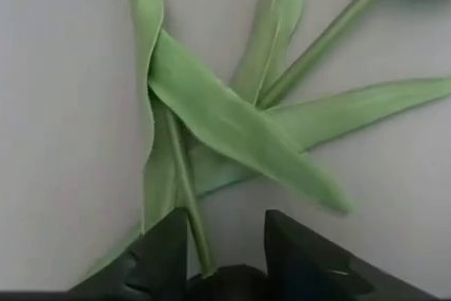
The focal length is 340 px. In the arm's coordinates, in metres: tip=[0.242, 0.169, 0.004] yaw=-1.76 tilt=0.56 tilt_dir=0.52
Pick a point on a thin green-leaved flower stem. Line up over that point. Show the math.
Thin green-leaved flower stem: pixel (197, 223)
Spot straight below the gripper: (230, 220)
Error right in the picture ≈ -0.010 m
Error up in the picture ≈ -0.001 m
Picture right, in the arm's axes = (cos(yaw), sin(yaw)) = (cos(-1.76), sin(-1.76)) = (-0.188, -0.982)
Picture up, in the arm's axes = (-sin(yaw), cos(yaw)) = (0.982, -0.188)
Move = error right * picture right + error up * picture up = -0.010 * (-0.188, -0.982) + (-0.001) * (0.982, -0.188) = (0.001, 0.010) m
Target = tip + move = (0.242, 0.169) + (0.001, 0.010) = (0.243, 0.179) m
Length of the move = sqrt(0.001^2 + 0.010^2) = 0.010 m
Lined up to begin with (within 0.02 m)? 0.010 < 0.02, so yes
